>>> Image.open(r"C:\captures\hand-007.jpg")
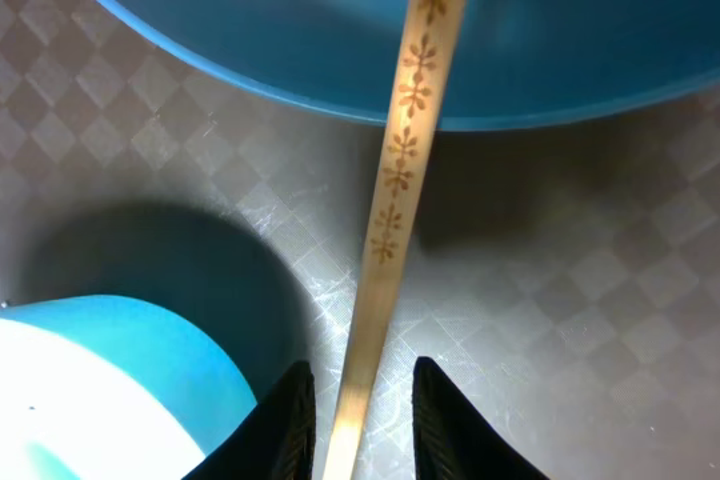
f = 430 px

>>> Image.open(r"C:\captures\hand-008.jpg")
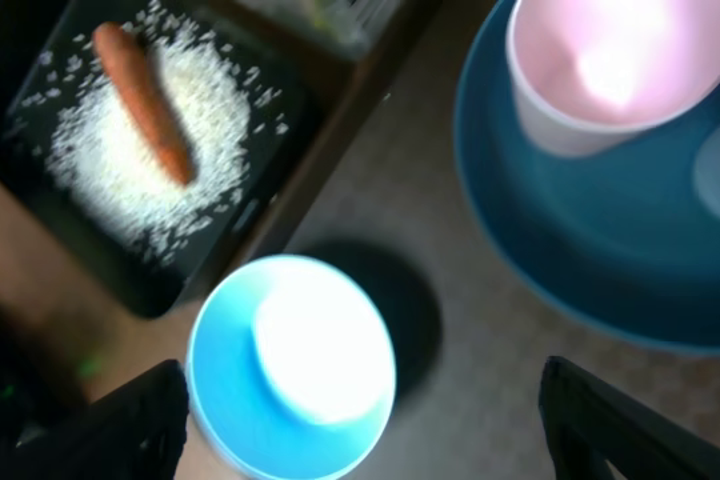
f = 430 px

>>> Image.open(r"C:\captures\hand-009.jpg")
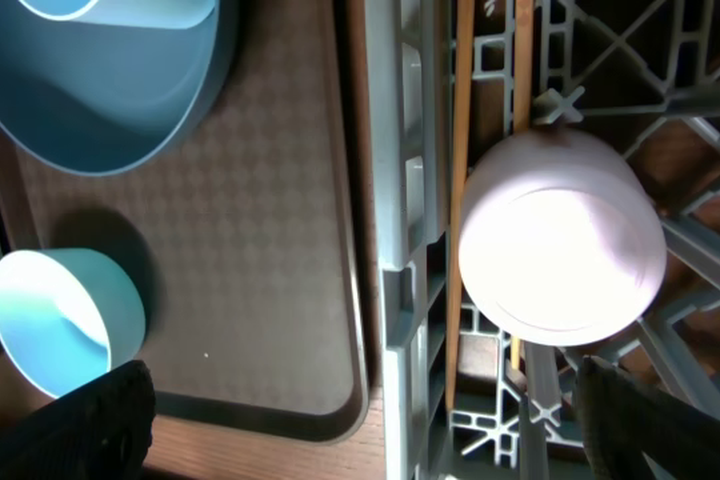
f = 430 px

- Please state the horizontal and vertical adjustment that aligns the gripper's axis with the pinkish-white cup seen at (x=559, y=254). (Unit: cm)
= right: 5.9 and up: 1.6
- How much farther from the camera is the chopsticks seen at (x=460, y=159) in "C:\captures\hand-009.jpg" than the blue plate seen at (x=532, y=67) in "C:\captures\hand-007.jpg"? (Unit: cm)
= 11.8
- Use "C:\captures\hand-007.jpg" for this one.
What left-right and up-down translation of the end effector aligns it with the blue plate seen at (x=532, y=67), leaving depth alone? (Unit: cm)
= right: 3.6 and up: 6.6
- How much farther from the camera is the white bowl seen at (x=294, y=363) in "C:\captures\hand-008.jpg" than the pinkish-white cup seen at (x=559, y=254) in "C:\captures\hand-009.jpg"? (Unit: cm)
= 14.9
